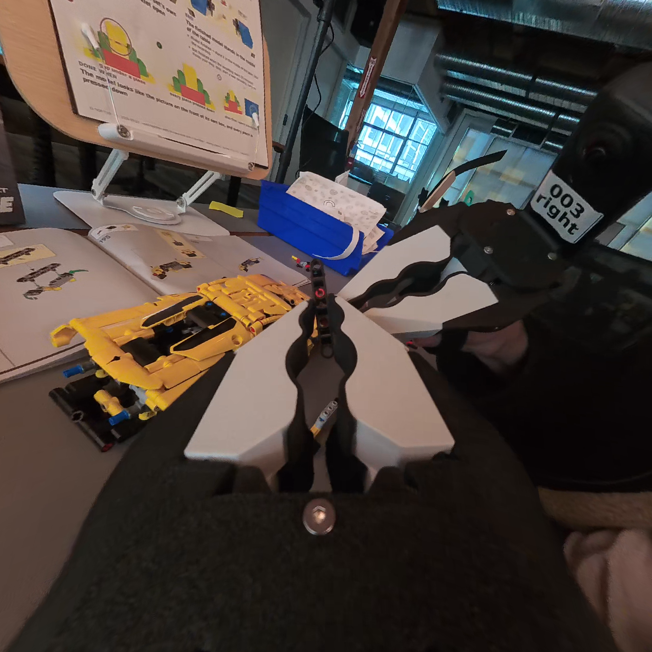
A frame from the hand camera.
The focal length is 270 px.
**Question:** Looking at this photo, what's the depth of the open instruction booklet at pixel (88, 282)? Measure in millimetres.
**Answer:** Estimated at 262 millimetres.

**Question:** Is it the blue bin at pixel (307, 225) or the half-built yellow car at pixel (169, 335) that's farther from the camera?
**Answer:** the blue bin

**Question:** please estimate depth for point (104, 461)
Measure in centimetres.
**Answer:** The depth is 16.5 centimetres.

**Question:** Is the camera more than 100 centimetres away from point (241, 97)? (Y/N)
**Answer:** N

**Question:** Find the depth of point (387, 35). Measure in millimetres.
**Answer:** I'd say 3512 millimetres.

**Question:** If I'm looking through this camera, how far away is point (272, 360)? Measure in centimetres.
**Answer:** I'd estimate 9.2 centimetres.

